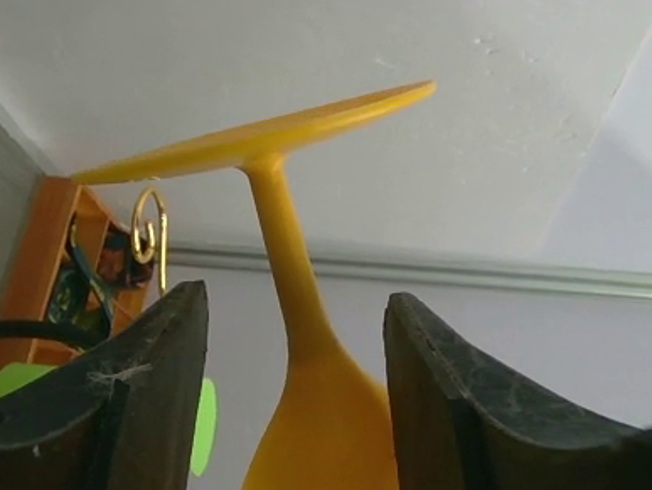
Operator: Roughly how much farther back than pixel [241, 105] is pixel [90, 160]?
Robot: By about 126 millimetres.
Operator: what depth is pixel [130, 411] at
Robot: Approximately 84 millimetres.
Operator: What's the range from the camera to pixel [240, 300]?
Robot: The depth is 940 millimetres.
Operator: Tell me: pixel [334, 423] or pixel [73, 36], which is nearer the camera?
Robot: Pixel [334, 423] is nearer.
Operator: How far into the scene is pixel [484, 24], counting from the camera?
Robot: Around 499 millimetres.
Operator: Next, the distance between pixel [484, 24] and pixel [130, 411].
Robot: Roughly 478 millimetres in a straight line.
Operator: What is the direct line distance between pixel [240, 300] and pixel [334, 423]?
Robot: About 807 millimetres, straight-line.
